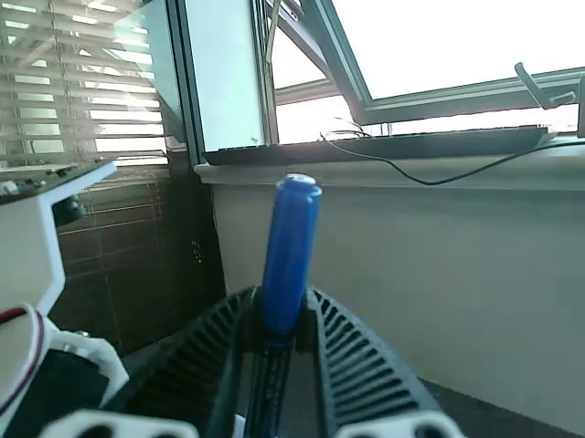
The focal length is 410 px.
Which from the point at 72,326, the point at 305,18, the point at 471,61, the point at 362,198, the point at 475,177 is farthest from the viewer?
the point at 305,18

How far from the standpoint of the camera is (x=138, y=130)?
26.36 inches

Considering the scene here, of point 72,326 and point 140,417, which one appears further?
point 72,326

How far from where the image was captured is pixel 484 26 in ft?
2.296

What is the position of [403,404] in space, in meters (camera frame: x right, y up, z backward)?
(0.020, -0.036, -0.081)

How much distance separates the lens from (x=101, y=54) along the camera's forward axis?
0.628 meters

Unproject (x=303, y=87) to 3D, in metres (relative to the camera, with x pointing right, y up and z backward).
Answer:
(0.001, 0.352, -1.097)

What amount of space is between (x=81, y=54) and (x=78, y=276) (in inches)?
12.93

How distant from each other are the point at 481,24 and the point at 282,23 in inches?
16.47

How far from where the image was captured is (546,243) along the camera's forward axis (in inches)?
14.96

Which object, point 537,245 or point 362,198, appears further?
point 362,198

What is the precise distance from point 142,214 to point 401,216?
416 millimetres

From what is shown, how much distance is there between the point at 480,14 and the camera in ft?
2.279

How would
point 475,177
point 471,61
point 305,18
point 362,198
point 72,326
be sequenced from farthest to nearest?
point 305,18 → point 471,61 → point 72,326 → point 362,198 → point 475,177

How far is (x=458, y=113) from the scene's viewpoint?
796 mm

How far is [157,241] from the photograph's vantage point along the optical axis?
2.234ft

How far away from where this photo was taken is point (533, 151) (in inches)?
13.32

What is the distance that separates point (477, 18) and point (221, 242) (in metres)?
0.586

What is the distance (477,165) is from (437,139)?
0.145 ft

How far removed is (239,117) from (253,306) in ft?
2.291

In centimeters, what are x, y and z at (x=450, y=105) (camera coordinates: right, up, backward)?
(28.4, 22.1, -80.0)

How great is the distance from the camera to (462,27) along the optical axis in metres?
0.724

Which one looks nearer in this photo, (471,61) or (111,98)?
(111,98)
